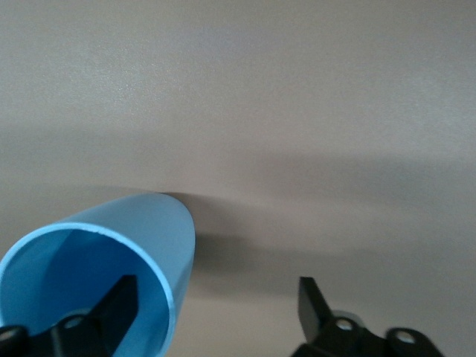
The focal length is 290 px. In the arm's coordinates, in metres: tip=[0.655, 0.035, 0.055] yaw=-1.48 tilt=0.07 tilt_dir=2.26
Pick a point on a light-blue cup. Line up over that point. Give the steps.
Light-blue cup: pixel (58, 271)
Where the gripper would land: (229, 245)
Error right in the image ≈ -0.086 m
Error up in the image ≈ 0.012 m, after correcting for the viewing angle (in raw pixels, the point is below the landing spot)
Image right, in the arm's axes = (cos(yaw), sin(yaw)) = (cos(-1.48), sin(-1.48)) = (0.091, -0.996)
Image up, in the arm's axes = (-sin(yaw), cos(yaw)) = (0.996, 0.091)
Move = error right * image right + error up * image up = -0.086 * (0.091, -0.996) + 0.012 * (0.996, 0.091) = (0.004, 0.087) m
Target = tip + move = (0.655, 0.035) + (0.004, 0.087) = (0.659, 0.122) m
Distance to move = sqrt(0.004^2 + 0.087^2) = 0.087 m
Lined up before the move (within 0.02 m)? 0.087 >= 0.02, so no
